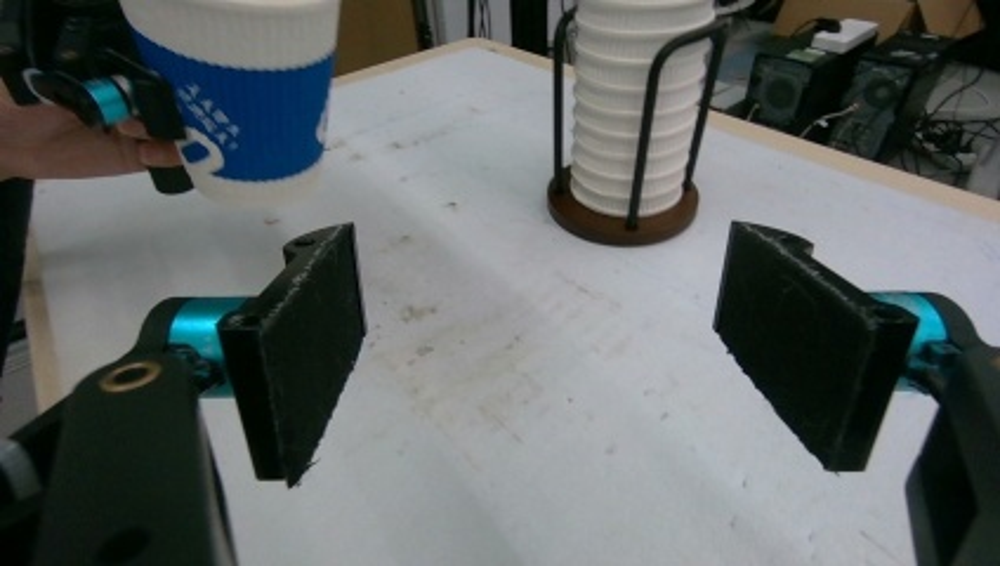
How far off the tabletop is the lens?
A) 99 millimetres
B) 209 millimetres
B
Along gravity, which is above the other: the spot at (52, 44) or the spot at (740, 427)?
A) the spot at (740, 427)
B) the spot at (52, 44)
B
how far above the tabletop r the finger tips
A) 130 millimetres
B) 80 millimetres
A
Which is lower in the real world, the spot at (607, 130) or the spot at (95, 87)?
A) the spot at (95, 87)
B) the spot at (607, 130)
B
